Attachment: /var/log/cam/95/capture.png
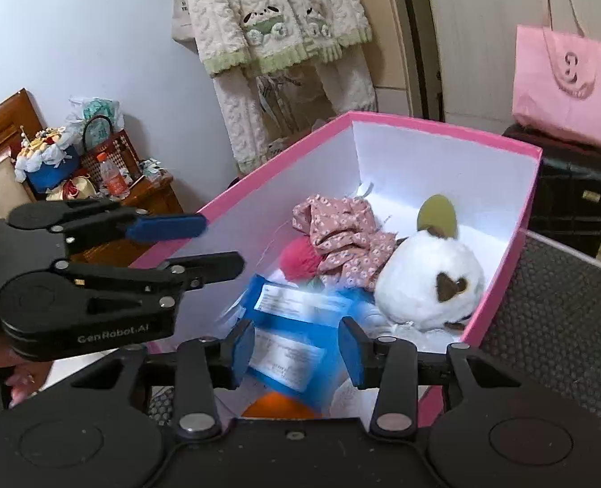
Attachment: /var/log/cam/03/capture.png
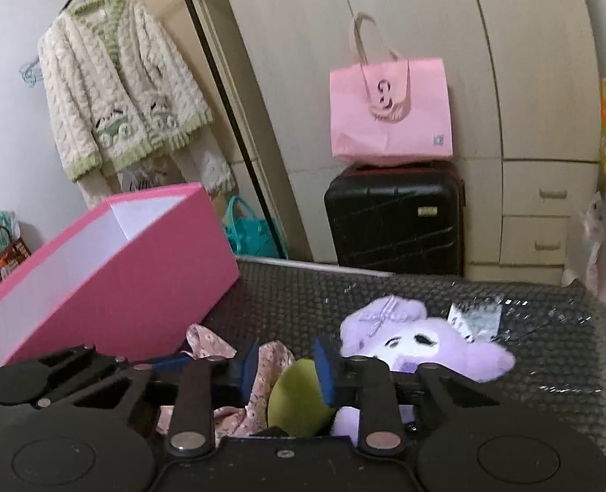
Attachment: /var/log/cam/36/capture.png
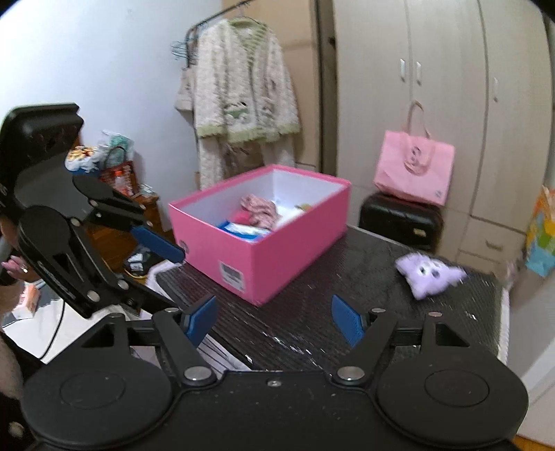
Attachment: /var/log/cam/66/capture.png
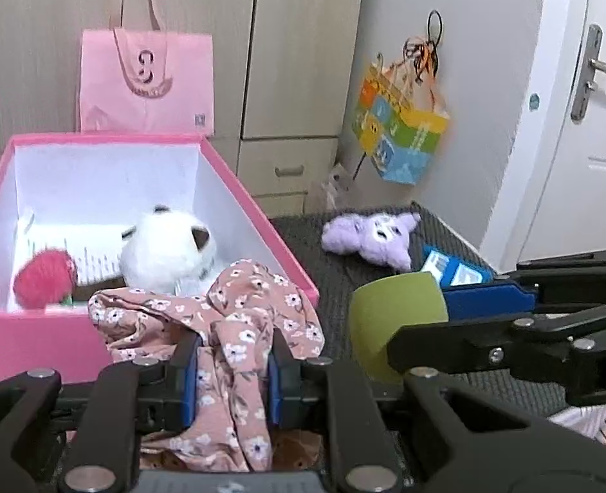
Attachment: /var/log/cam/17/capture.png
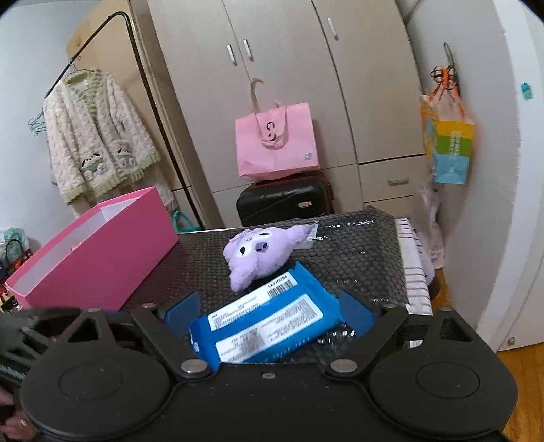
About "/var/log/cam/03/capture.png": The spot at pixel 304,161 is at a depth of 105.1 cm.
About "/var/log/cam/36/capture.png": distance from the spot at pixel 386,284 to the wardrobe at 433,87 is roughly 94.0 cm
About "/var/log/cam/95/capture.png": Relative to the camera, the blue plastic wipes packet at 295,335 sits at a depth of 21.1 cm.
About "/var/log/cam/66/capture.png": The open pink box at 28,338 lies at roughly 21.1 cm from the camera.
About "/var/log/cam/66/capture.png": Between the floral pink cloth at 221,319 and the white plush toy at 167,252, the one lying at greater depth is the white plush toy.
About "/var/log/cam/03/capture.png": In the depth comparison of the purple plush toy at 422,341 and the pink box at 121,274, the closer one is the purple plush toy.
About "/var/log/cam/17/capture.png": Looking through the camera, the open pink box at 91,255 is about 27.2 cm away.
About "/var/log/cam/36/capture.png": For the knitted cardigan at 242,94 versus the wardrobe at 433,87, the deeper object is the knitted cardigan.
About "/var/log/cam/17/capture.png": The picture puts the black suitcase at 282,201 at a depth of 91.2 cm.
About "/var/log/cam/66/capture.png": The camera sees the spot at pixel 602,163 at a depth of 104.4 cm.
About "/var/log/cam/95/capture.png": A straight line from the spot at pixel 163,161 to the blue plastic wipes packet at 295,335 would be 136.4 cm long.
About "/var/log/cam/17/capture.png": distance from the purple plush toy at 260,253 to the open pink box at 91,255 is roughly 22.1 cm
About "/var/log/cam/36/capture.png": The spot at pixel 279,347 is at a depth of 30.1 cm.
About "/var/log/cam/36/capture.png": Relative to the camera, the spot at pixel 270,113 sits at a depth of 119.7 cm.
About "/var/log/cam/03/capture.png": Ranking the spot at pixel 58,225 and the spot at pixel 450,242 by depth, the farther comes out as the spot at pixel 58,225.
